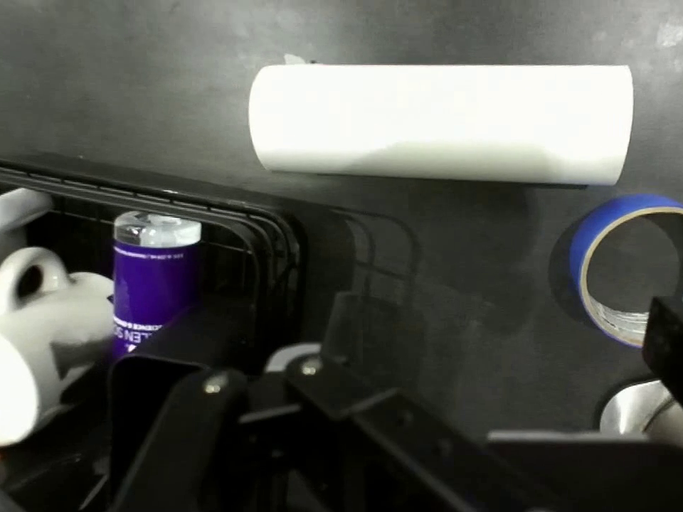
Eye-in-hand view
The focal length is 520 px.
(1) will need to grip the roll at [491, 123], how wide is it
(in cm) Format: JSON
Solution: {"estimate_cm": 6.1}
(2) What's the physical length of the roll at [491, 123]? (in cm) Format: JSON
Solution: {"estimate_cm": 20.5}
